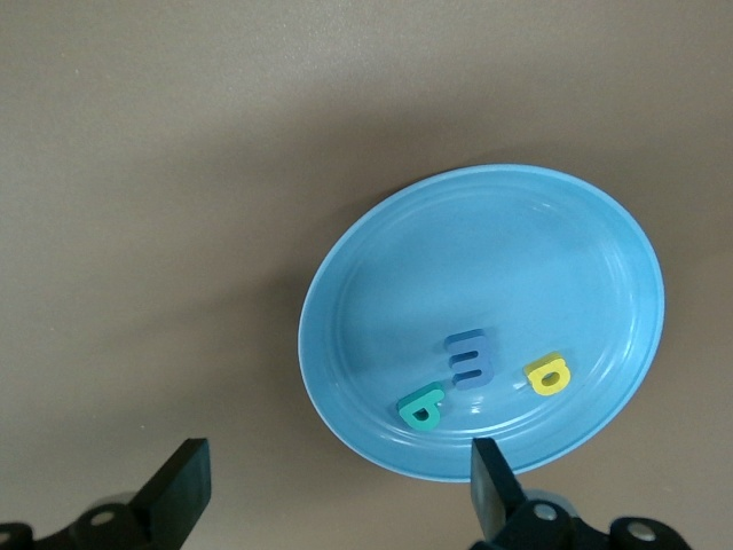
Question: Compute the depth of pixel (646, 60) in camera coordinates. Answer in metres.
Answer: Somewhere near 0.208 m.

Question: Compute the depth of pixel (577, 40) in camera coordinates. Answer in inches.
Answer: Roughly 8.0 in from the viewpoint.

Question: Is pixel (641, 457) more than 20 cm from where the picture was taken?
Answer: yes

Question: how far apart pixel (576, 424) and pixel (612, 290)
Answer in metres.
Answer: Close to 0.087 m.

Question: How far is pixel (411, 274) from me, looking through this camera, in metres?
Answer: Approximately 0.242 m.

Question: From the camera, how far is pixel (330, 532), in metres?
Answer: That's 0.328 m.

